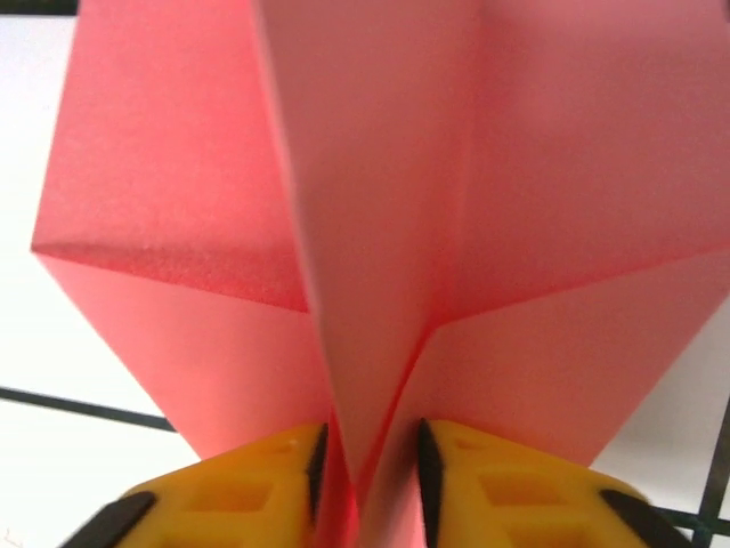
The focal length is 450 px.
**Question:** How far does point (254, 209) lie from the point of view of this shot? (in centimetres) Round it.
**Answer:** 10

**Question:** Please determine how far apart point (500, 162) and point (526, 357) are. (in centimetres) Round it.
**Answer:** 4

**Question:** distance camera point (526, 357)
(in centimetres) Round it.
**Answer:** 9

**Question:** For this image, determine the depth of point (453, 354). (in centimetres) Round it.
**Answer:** 9

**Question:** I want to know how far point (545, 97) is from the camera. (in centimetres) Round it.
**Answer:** 8

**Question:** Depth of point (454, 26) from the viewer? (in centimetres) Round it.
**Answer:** 8

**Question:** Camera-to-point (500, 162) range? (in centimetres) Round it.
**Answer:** 8

